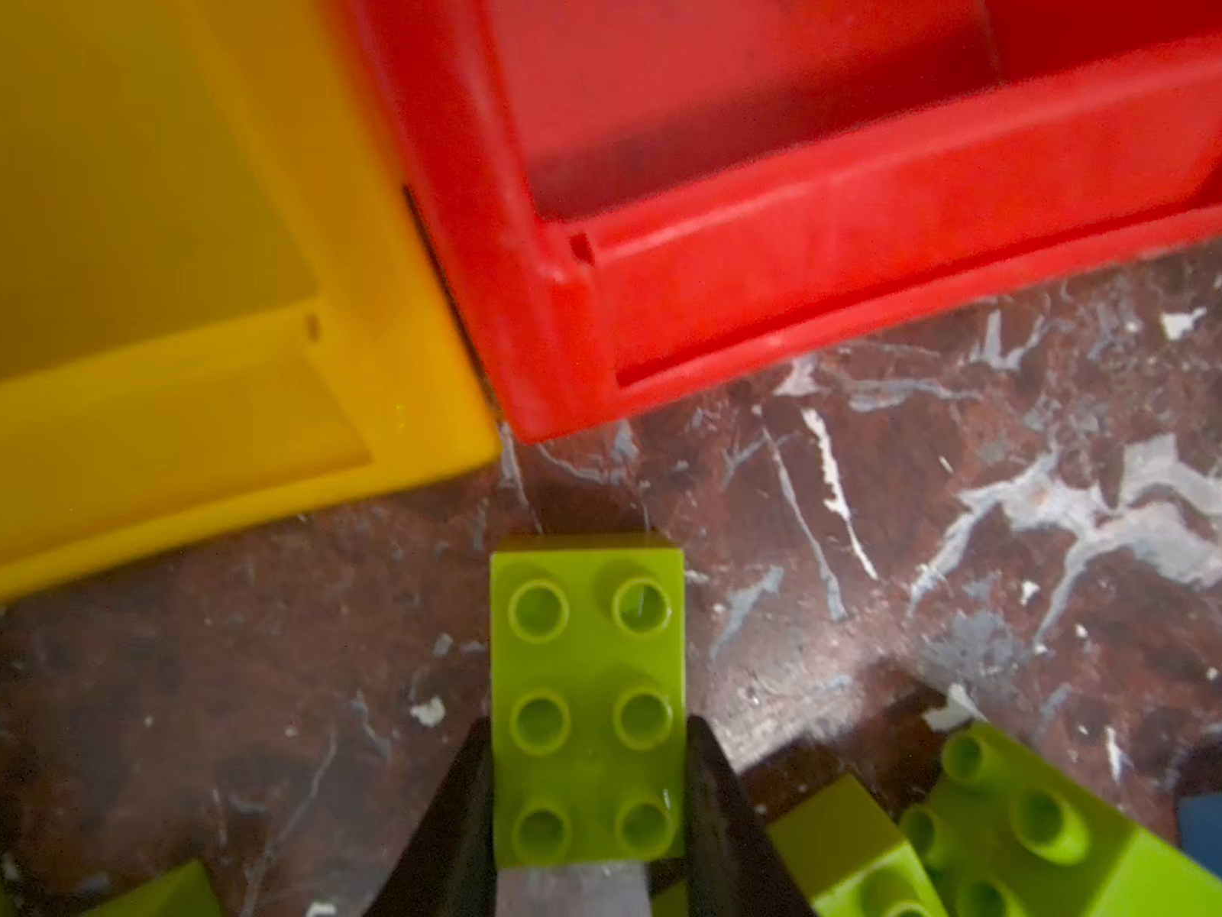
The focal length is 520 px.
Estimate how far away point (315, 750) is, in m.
0.10
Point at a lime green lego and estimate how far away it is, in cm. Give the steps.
Location: (587, 597)
Edge pixels: (491, 702), (684, 699)
Size in pixels = sqrt((684 - 491)^2 + (702 - 699)^2) = 193 px
Actual size ≈ 3.1 cm
Distance = focal length * actual size / size in pixels = 520 * 3.1 / 193 = 8.4 cm
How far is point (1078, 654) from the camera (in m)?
0.11
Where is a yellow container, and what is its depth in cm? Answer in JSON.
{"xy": [164, 354], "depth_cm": 5.8}
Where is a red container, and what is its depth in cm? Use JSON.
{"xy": [740, 176], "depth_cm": 5.9}
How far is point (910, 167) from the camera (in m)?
0.06
